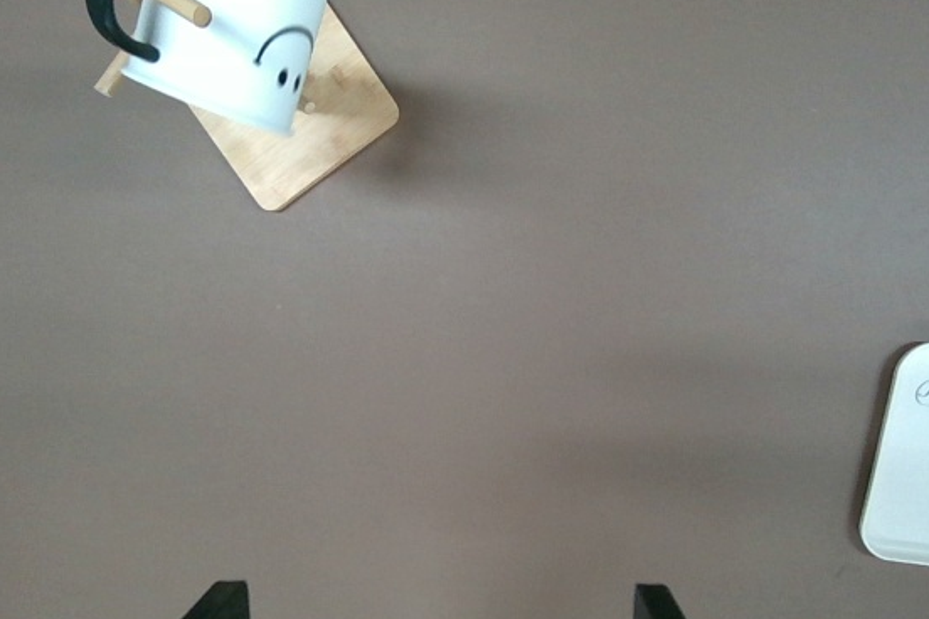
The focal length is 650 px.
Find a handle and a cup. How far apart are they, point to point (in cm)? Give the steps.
Handle: pixel (110, 27), depth ≈ 31.2 cm
Cup: pixel (239, 66), depth ≈ 33.3 cm
Gap in the image plane ≈ 5.6 cm
Depth gap = 33.3 − 31.2 = 2.1 cm
Distance = √(gap in the image plane² + depth gap²) = √(5.6² + 2.1²) = 6.0 cm
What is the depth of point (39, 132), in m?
0.627
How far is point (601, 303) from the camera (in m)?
0.629
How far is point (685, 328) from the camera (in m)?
0.629
